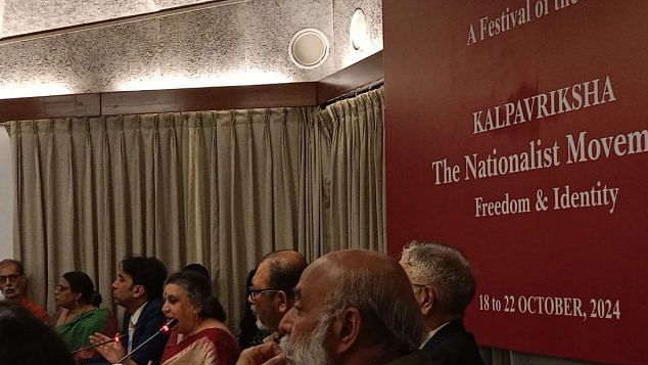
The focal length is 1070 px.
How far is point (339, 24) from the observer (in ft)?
23.1

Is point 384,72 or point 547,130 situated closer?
point 547,130

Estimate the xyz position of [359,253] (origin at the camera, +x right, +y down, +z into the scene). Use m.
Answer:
(0.08, 0.16, 2.43)

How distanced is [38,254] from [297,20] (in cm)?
257

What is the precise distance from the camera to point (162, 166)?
764 centimetres

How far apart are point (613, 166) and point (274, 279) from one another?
50.0 inches

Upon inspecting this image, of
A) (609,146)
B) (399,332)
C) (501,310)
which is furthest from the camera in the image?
(501,310)

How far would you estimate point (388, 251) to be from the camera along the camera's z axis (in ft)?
17.1

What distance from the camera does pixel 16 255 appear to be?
784 centimetres

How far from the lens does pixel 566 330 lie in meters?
3.74

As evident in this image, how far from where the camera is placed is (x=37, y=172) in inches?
307

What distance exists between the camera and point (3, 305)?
155cm

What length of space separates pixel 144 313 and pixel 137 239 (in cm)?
137

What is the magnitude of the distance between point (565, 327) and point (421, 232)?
1.16 metres

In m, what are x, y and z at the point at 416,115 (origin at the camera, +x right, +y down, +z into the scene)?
(0.42, -0.31, 4.84)

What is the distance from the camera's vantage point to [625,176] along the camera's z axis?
135 inches

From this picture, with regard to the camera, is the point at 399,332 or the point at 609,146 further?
the point at 609,146

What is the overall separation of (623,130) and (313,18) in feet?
13.3

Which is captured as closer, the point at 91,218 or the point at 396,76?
the point at 396,76

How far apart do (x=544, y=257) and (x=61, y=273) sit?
15.6ft

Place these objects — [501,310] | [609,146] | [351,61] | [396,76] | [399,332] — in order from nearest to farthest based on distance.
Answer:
[399,332]
[609,146]
[501,310]
[396,76]
[351,61]

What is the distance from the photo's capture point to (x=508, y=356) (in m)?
4.48

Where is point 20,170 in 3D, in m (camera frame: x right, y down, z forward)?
(-2.23, -0.09, 7.86)
